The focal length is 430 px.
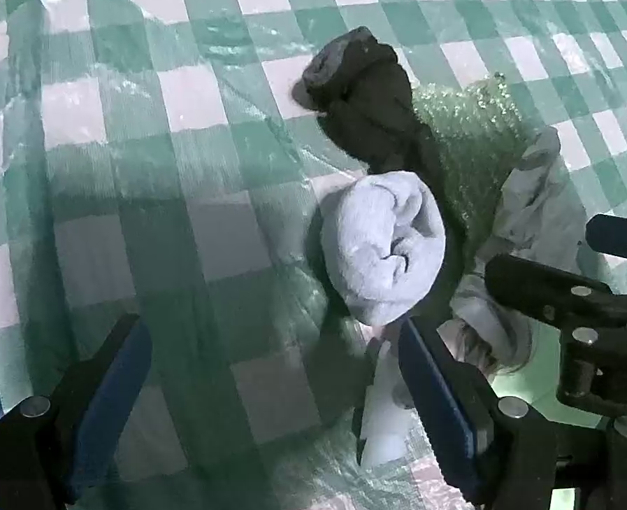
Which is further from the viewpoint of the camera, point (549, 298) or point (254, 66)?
point (254, 66)

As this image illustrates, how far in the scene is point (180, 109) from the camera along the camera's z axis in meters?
0.183

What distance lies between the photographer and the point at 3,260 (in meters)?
0.147

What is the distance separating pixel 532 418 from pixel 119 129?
0.184 m

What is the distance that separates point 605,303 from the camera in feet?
0.334

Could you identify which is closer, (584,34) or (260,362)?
(260,362)

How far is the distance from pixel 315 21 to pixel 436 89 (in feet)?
0.261

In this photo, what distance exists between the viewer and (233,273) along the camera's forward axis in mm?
175

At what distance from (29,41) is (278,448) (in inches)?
8.93

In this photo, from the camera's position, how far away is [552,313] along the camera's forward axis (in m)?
0.119

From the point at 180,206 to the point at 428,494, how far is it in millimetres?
170

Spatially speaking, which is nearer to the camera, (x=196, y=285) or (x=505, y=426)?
(x=505, y=426)

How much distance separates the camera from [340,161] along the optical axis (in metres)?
0.204

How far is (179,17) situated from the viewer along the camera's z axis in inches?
7.59

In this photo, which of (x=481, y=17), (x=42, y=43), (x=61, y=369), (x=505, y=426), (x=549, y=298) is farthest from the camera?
(x=481, y=17)

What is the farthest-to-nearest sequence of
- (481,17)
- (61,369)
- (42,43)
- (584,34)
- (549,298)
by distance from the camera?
(584,34) → (481,17) → (42,43) → (61,369) → (549,298)

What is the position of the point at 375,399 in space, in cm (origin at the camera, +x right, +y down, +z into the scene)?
(2.6, 6.0, 17.1)

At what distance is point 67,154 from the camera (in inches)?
6.19

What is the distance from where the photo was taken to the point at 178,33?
191 mm

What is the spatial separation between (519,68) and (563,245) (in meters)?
0.159

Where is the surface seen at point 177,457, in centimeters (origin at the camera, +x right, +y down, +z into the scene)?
(-5.0, 7.9, 14.6)

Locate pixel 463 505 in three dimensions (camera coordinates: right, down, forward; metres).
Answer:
(0.073, 0.119, 0.169)

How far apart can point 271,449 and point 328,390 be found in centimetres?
3.4
